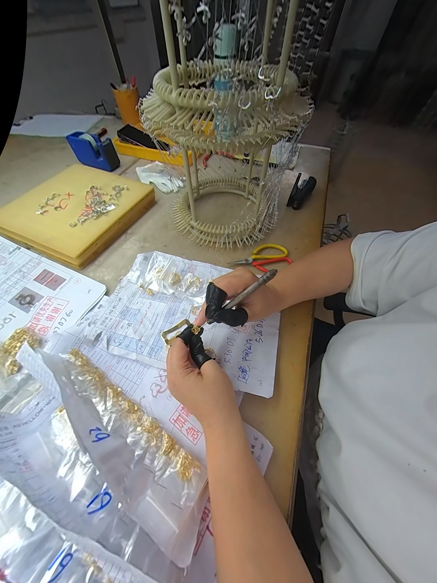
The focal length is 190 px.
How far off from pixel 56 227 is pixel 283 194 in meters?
0.535

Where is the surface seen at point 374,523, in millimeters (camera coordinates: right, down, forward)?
(130, 192, 155)

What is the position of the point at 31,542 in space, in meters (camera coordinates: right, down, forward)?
(-0.177, 0.238, 0.178)

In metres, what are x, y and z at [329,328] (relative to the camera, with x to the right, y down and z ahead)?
(0.316, 0.106, 0.533)

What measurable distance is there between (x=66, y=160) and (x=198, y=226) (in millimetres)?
596

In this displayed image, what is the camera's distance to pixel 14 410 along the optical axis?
0.792ft

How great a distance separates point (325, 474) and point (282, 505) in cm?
6.0

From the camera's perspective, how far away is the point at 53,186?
1.481ft

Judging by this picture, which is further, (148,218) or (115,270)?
(148,218)

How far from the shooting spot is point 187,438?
0.232 m

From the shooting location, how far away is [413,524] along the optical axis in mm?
135

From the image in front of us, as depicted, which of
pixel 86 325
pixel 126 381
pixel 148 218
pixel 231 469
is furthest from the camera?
pixel 148 218

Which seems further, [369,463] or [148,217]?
[148,217]

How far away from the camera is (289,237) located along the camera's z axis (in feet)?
1.397

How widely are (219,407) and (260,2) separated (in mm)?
562

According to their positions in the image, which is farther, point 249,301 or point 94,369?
point 94,369

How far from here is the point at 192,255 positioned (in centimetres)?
39.7

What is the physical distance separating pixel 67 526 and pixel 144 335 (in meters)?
0.190

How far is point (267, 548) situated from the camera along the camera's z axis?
151 millimetres

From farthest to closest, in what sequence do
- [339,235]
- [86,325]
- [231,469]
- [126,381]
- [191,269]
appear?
[339,235], [191,269], [86,325], [126,381], [231,469]

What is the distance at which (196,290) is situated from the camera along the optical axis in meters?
0.339

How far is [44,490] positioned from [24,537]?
0.157 feet

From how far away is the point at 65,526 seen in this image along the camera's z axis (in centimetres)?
16.5
